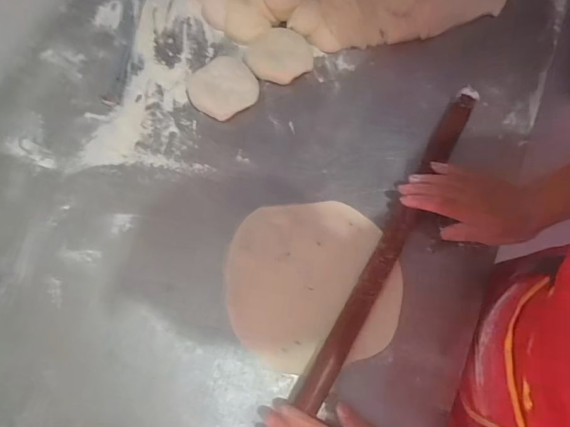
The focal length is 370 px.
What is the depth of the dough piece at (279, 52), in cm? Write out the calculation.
Opposite edges: (243, 55), (314, 55)
Real size ~ 11.1 cm
Size in the image = 314 - 243 = 71 px
Distance = focal length * real size / size in the image = 370 * 11.1 / 71 = 57.8 cm
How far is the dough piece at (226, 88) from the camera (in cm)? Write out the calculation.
Opposite edges: (194, 107), (250, 69)
Real size ~ 10.0 cm
Size in the image = sqrt((250 - 194)**2 + (107 - 69)**2) = 68 px
Distance = focal length * real size / size in the image = 370 * 10.0 / 68 = 54.4 cm
